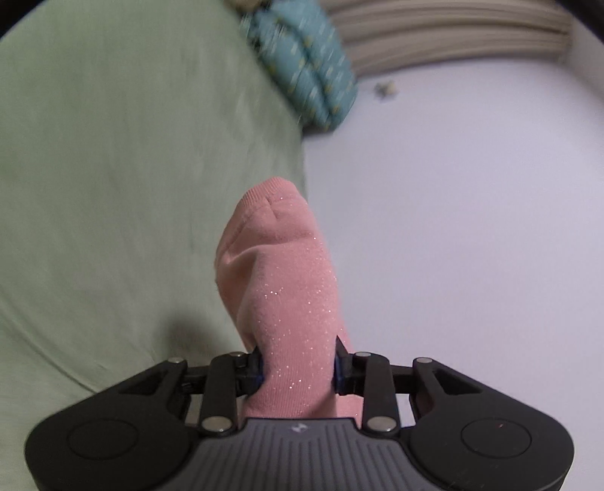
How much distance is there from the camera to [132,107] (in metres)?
0.263

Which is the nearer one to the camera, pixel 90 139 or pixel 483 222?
pixel 90 139

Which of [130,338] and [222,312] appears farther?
[222,312]

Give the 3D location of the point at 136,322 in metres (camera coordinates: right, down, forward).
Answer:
(-0.161, 0.046, 0.242)

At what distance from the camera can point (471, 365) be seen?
637 millimetres

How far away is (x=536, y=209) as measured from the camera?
70.0 centimetres

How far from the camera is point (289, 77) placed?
0.929 meters

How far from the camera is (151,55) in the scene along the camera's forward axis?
0.291 metres

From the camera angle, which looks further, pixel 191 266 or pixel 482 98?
pixel 482 98

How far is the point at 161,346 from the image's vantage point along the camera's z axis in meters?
0.265

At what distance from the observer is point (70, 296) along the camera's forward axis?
0.579 ft

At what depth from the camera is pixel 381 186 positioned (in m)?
0.987

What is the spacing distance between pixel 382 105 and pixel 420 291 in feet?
3.272

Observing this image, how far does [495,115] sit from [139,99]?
1396 mm

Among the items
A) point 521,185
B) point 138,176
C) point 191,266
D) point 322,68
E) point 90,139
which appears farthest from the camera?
point 322,68

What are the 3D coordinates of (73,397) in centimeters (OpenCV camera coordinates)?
(-18.0, 9.7, 15.3)

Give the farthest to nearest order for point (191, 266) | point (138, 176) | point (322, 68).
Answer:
1. point (322, 68)
2. point (191, 266)
3. point (138, 176)

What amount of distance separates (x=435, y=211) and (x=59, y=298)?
3.228ft

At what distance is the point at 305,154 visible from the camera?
1.216 m

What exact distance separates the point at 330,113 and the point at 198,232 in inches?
42.33

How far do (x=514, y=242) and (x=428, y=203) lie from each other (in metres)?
0.336

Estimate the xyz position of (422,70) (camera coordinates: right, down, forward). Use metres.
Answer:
(0.733, -1.226, 1.223)

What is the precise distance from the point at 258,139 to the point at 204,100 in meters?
0.239
